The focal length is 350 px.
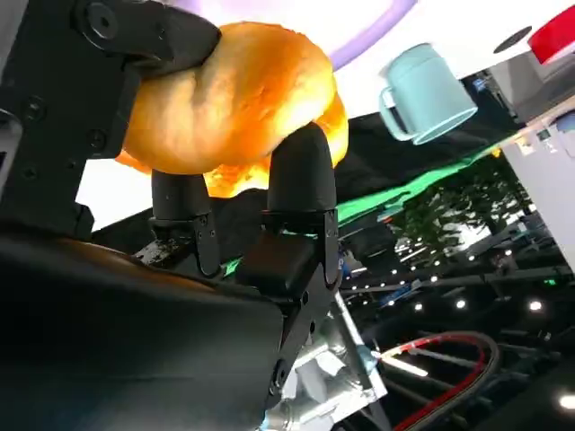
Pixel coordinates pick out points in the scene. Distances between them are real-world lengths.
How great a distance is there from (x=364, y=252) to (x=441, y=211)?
1.30 meters

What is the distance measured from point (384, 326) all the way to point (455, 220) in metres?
1.70

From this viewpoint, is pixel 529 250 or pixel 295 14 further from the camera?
pixel 529 250

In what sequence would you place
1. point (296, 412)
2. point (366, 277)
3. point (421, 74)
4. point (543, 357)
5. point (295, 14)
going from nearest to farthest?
point (295, 14)
point (421, 74)
point (296, 412)
point (543, 357)
point (366, 277)

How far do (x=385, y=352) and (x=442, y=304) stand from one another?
3.459 feet

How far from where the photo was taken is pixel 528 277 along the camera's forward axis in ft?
14.15

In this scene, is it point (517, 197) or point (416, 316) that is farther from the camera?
point (416, 316)

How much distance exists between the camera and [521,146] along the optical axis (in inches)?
87.00

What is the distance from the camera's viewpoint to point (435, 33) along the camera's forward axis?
1.280ft

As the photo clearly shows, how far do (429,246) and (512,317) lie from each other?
132.7 centimetres

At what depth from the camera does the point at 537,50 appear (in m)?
0.57

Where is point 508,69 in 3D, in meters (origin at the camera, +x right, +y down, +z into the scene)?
(1.159, -0.784, 1.827)

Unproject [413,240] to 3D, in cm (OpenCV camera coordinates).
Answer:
(152.7, 26.3, 427.0)

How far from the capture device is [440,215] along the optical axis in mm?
4162

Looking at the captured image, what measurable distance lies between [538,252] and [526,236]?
0.23m

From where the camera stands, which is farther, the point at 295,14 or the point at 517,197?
the point at 517,197

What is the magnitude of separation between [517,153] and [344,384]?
192.0 centimetres

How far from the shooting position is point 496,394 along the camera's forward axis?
10.843 feet

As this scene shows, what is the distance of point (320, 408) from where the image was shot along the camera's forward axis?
4.724 feet

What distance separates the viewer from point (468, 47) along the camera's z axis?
1.577ft

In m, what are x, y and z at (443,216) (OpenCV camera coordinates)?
(1.845, -0.021, 4.168)

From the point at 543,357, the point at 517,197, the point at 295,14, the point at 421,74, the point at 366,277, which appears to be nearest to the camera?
the point at 295,14

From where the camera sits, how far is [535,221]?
4.15 meters
